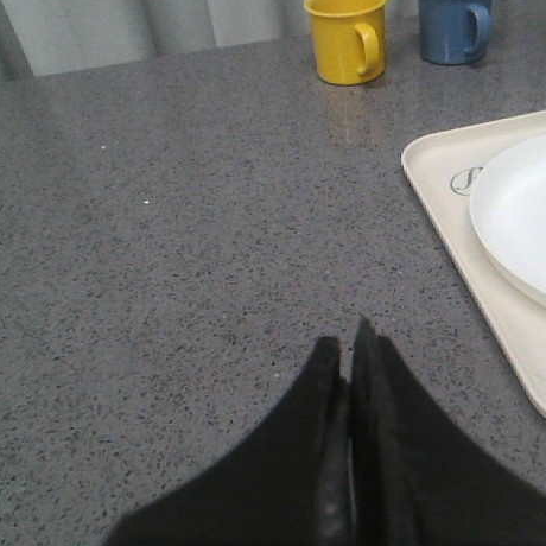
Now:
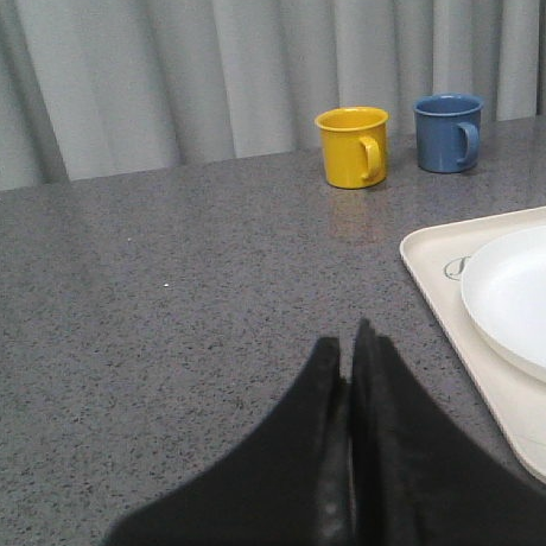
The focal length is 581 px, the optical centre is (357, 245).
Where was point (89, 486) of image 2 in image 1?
[75, 431]
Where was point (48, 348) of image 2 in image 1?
[22, 275]
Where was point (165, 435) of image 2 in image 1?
[153, 374]
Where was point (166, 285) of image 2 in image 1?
[147, 202]
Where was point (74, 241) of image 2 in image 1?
[43, 150]
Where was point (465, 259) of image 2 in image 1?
[474, 170]
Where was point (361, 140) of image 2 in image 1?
[357, 28]
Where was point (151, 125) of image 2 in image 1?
[118, 10]
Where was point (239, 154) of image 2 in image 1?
[219, 43]
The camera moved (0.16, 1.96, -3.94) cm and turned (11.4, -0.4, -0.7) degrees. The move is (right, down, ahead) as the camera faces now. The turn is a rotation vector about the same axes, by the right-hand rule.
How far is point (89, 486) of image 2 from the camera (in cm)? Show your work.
Match in image 1: (75, 431)
Lens distortion: small
With the camera's turn undone = (75, 431) rotated by (-11.4, 0.4, 0.7) degrees = (52, 564)
Parallax in y = 564 - 486 = 78 px
Pixels from centre = 564 - 245 = 319 px
Depth = (focal length · move down - pixels from centre · move ahead) / parallax = (581 · 1.96 - 319 · (-3.94)) / 78 = (1138.76 - (-1256.86)) / 78 = 2395.62 / 78 = 30.7 cm
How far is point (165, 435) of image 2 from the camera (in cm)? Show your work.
Match in image 1: (153, 374)
Lens distortion: small
With the camera's turn undone = (153, 374) rotated by (-11.4, 0.4, 0.7) degrees = (142, 499)
Parallax in y = 499 - 435 = 64 px
Pixels from centre = 499 - 245 = 254 px
Depth = (focal length · move down - pixels from centre · move ahead) / parallax = (581 · 1.96 - 254 · (-3.94)) / 64 = (1138.76 - (-1000.76)) / 64 = 2139.52 / 64 = 33.4 cm
